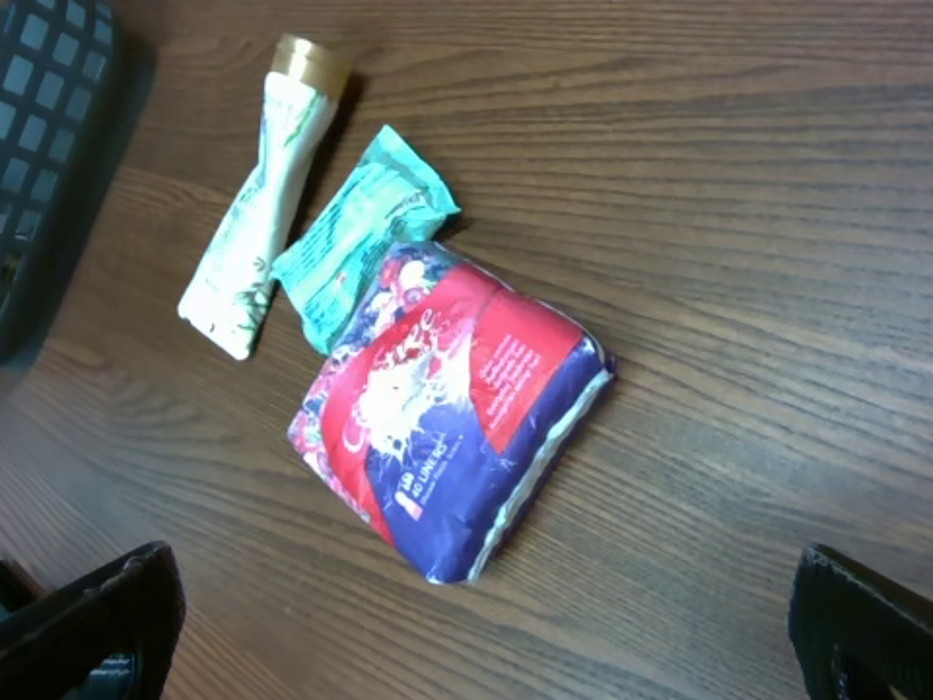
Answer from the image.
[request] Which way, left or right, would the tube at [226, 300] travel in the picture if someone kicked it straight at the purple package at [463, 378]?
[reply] right
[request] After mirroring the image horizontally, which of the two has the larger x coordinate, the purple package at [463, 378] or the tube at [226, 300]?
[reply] the tube
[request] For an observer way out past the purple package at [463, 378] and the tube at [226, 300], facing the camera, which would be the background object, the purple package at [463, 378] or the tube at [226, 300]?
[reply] the purple package
